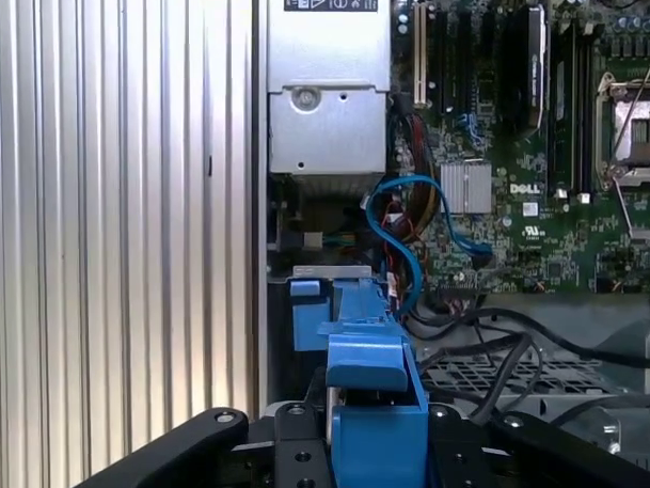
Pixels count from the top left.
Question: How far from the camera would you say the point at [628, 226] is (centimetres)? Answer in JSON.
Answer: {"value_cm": 36.7}

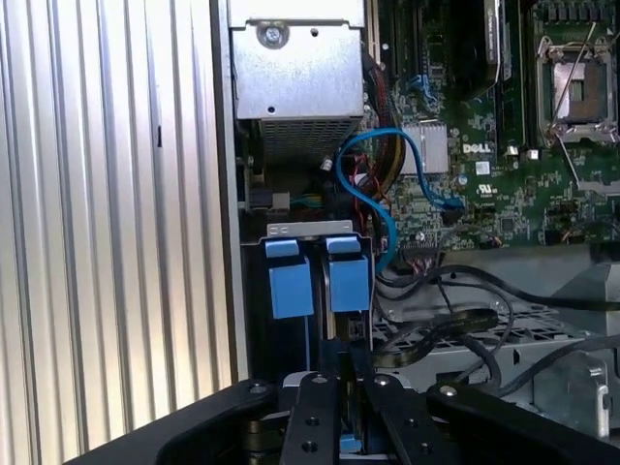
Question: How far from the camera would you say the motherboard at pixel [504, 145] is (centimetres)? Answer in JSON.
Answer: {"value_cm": 33.7}

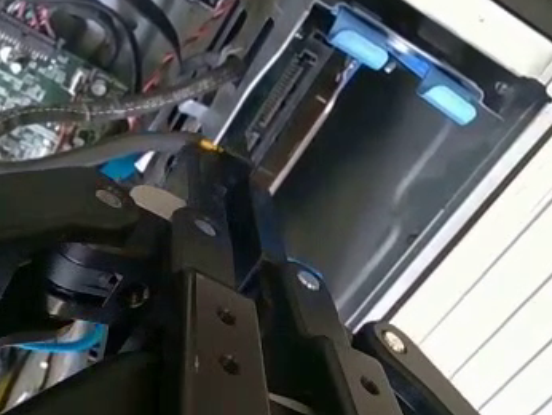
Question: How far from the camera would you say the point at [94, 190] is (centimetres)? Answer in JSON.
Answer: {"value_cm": 10.9}

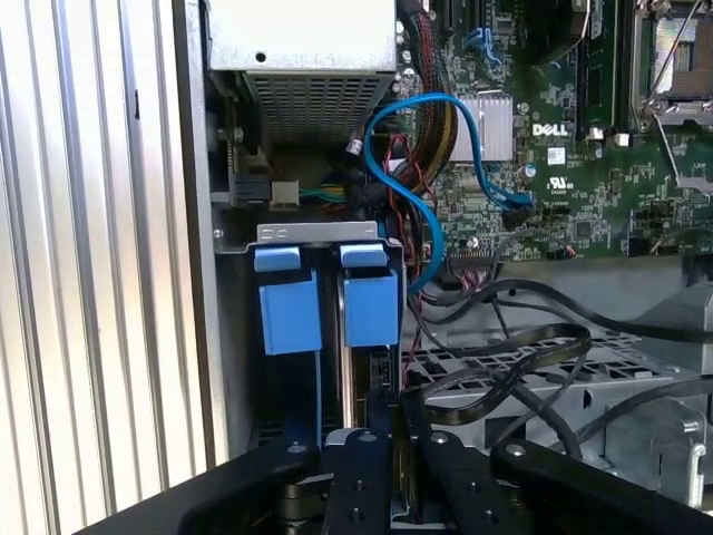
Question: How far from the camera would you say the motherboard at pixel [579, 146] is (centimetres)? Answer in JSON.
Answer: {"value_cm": 31.1}

